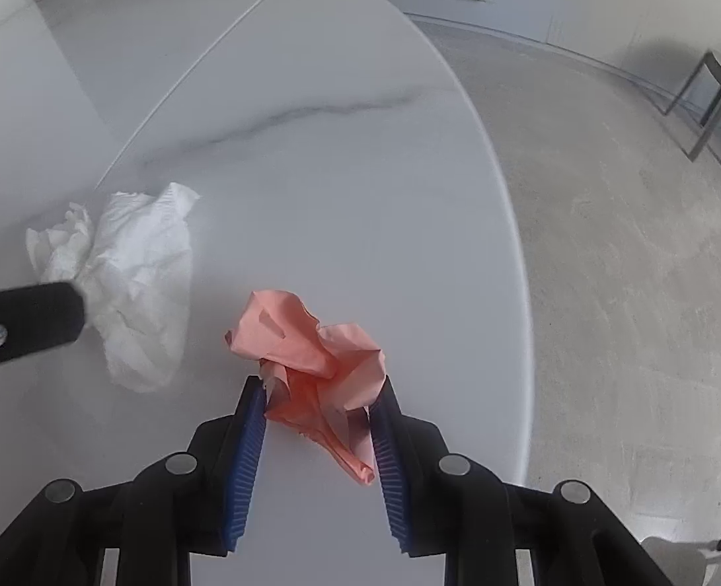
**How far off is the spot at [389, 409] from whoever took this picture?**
Close to 10.1 centimeters.

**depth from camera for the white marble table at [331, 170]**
The camera is 18.8 centimeters from the white marble table at [331, 170].

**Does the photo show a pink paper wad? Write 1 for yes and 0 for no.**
1

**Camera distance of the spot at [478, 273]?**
Close to 16.3 centimeters.

